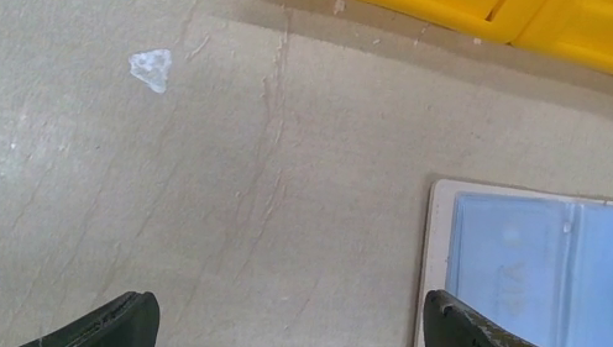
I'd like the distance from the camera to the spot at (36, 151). Estimated at 20.1 centimeters.
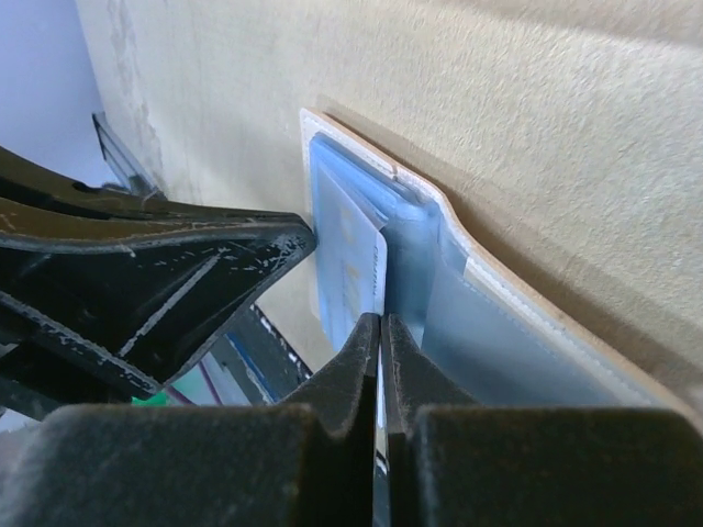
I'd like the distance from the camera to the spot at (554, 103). Estimated at 10.1 centimeters.
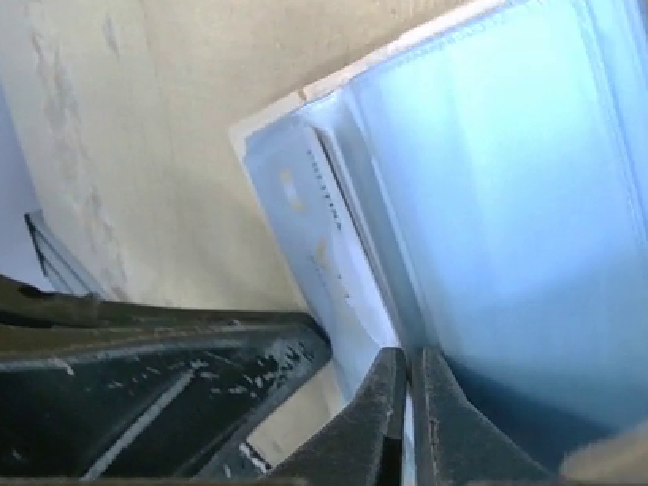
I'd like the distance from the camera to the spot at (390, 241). Estimated at 14.9 centimeters.
